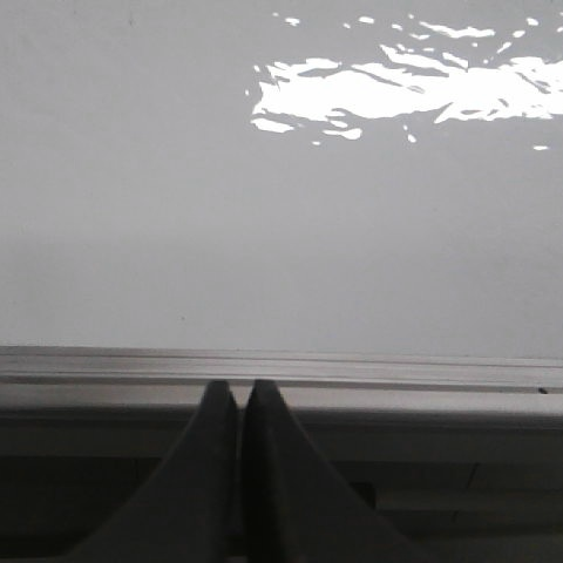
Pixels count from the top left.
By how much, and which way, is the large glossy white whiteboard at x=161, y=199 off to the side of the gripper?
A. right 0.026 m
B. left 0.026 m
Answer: B. left 0.026 m
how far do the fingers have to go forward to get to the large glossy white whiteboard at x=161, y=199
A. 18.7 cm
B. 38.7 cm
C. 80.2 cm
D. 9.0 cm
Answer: D. 9.0 cm
